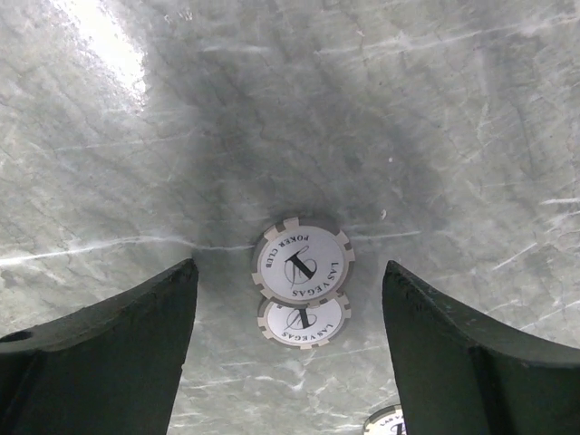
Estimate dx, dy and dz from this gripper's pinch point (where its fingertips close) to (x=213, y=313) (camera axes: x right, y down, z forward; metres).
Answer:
(-0.032, 0.022, 0.017)

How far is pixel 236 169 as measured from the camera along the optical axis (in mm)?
134

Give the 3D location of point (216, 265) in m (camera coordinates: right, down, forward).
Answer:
(-0.029, 0.019, 0.154)

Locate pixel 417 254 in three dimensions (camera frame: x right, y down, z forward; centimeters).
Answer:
(5.2, 1.5, 15.7)

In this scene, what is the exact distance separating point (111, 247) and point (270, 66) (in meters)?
0.087

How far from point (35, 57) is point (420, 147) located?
12.0 centimetres

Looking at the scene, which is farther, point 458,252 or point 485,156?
point 458,252

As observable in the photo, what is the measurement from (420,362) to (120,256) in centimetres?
11.2

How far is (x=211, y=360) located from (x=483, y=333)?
13.5 centimetres

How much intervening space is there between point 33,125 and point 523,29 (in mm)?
152

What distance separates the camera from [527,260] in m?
0.163

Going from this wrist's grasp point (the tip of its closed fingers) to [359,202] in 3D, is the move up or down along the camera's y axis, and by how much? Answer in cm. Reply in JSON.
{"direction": "up", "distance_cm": 2.4}

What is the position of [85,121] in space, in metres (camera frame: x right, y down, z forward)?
(-0.063, -0.029, 0.122)

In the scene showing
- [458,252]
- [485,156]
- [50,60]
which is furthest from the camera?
[458,252]

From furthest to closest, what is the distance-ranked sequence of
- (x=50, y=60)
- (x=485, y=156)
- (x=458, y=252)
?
(x=458, y=252), (x=485, y=156), (x=50, y=60)

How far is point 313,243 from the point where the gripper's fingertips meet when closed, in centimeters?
1.3

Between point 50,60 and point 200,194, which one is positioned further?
point 200,194

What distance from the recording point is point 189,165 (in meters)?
0.132

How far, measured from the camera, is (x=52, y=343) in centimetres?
7.0

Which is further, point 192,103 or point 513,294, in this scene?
point 513,294

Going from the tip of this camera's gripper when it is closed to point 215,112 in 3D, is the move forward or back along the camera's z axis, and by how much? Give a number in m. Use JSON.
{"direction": "back", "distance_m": 0.026}

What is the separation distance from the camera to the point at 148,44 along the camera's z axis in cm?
11.2

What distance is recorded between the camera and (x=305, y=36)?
0.372ft

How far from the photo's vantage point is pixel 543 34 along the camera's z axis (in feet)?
0.382

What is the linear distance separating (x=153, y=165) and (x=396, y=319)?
0.305 feet

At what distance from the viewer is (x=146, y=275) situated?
0.505ft

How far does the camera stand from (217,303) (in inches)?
6.44
